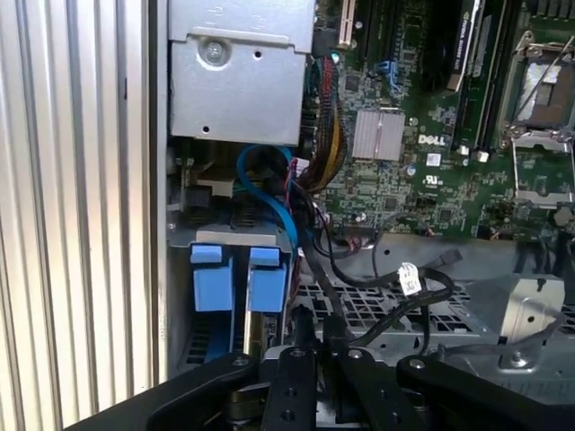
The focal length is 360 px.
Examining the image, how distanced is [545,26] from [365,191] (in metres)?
0.212

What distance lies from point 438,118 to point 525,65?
0.088 meters

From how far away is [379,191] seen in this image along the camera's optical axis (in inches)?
13.25

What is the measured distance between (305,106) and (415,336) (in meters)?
0.213

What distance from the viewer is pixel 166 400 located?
0.086 m

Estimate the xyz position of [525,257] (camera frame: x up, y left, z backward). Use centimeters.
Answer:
(-4.1, -25.8, -38.3)

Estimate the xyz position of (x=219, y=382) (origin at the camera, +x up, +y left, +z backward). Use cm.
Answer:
(-4.5, 1.9, -9.8)

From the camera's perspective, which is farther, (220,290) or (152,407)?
(220,290)

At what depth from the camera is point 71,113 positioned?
0.319 meters

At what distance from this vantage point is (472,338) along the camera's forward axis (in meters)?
0.293

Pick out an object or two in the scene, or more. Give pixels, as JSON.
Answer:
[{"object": "blue cable", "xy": [278, 208]}]

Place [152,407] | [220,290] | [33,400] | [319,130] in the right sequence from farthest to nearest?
[33,400] > [319,130] > [220,290] > [152,407]

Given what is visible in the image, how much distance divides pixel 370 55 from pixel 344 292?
0.220 m

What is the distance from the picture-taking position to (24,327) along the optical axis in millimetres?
366

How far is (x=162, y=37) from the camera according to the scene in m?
0.156

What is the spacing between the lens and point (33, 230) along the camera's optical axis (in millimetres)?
342

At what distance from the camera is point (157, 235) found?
0.181 meters

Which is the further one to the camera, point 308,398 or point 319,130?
point 319,130
